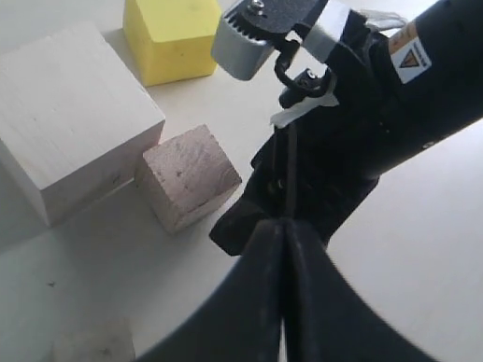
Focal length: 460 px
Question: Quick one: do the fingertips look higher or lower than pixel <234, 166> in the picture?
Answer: Lower

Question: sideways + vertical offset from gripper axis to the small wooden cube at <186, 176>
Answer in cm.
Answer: left: 6.4, then down: 5.9

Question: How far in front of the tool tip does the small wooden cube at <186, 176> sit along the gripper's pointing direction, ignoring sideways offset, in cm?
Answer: 16.6

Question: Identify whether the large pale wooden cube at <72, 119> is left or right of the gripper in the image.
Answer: left

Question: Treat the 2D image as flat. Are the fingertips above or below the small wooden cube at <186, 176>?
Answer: Below

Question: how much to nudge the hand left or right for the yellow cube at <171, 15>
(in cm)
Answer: left: 8.3

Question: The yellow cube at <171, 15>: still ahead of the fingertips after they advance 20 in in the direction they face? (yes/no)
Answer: No

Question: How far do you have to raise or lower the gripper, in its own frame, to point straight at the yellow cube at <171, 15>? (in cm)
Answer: up: 3.4

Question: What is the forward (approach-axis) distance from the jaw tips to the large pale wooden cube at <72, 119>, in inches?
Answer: 5.6

